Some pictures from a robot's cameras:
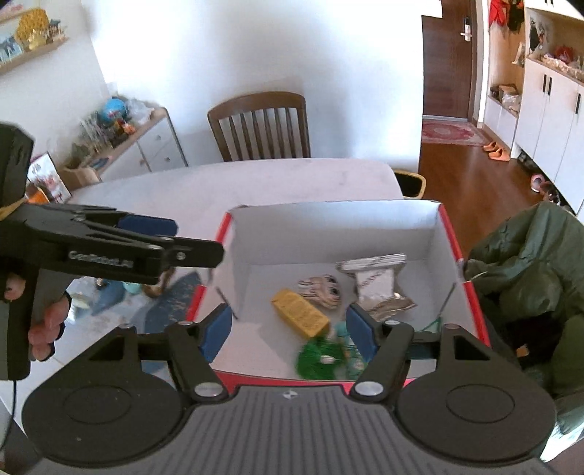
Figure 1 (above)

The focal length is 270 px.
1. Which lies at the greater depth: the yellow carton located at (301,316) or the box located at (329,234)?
box
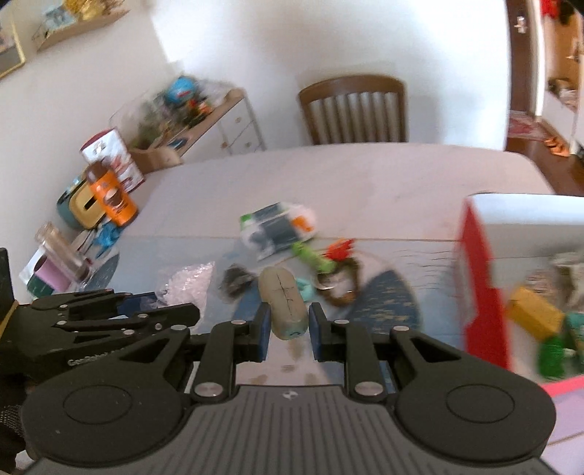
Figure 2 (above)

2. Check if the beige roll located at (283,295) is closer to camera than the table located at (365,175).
Yes.
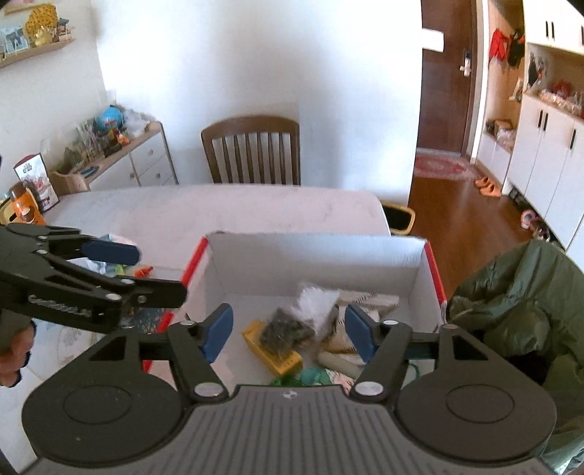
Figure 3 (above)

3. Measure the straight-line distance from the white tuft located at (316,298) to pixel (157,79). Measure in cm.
138.0
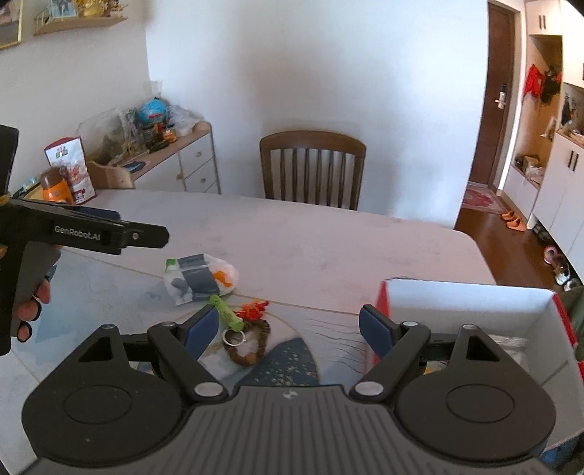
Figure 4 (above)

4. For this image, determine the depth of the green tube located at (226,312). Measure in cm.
36.3
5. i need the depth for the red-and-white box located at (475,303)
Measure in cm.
28.6
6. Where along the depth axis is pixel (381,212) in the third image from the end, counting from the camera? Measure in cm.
42.7
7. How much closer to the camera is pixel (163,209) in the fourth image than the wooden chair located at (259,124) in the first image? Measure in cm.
52.7
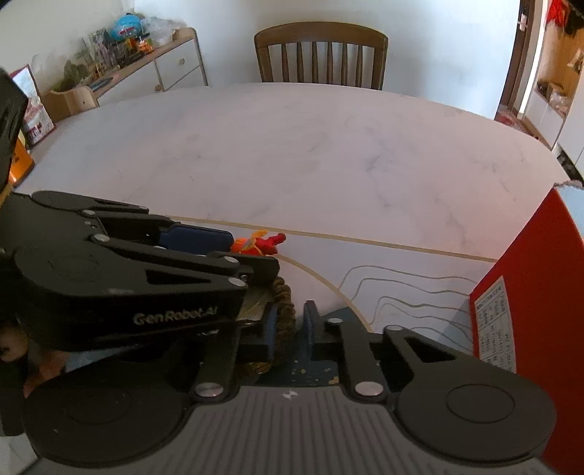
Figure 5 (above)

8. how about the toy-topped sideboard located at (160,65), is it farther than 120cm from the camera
No.
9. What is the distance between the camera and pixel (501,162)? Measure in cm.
25.4
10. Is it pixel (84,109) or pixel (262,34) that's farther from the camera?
pixel (262,34)
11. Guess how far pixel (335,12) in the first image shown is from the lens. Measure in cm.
81.4
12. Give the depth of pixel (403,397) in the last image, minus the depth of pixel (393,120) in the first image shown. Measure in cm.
-110.2
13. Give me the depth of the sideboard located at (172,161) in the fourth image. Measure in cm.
99.4
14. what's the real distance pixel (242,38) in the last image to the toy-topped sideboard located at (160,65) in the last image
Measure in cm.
36.3
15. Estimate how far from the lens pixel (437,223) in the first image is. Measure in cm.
31.0
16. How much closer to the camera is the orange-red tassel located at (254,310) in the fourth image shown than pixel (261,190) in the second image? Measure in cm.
18.4
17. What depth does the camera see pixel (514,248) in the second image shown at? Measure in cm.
27.7
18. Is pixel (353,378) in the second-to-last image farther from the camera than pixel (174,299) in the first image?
No.
